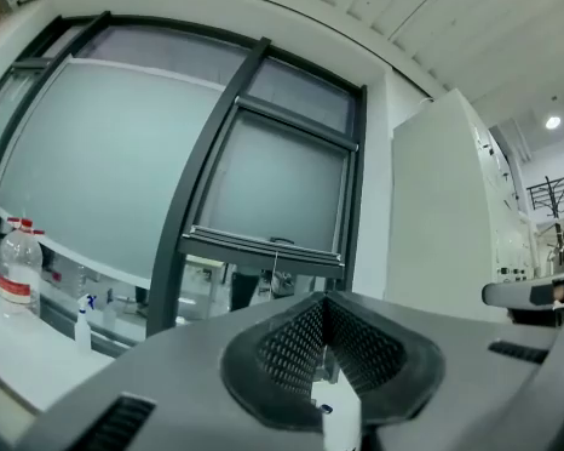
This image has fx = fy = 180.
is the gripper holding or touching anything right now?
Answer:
there's a white object with a bit of dark blue showing between the fingers, but it's not clear if they're actually gripping it.
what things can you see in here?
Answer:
windows, pale blinds or panels, a tall cabinet, plastic bottles, a spray bottle, a ceiling light and the gripper
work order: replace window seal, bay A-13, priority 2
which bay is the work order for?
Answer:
bay A-13
Estimate how far from the lens the spot at (196,197) is. [inches]
Answer:
That's 33.2 inches.
Camera-wise, the spot at (282,67) or the spot at (420,218), which is closer?
Answer:
That would be the spot at (420,218).
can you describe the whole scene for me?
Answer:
it's a wide, curved view of an indoor space that looks like a lab or workshop, with big dark-framed windows covered by pale panels or blinds. a tall light-coloured cabinet stands on the right, and some bottles sit on a white surface on the left. the grey and black gripper fills the bottom of the view.
From the camera, how far is the spot at (291,72) in inches?
Answer:
The camera is 46.4 inches from the spot at (291,72).
